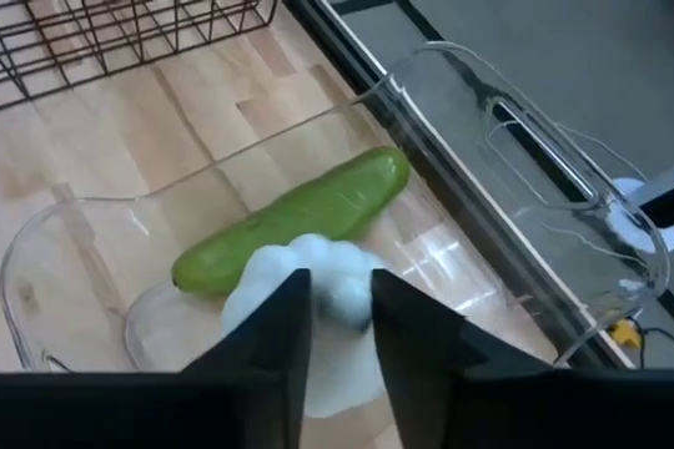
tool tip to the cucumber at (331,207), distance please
133 mm
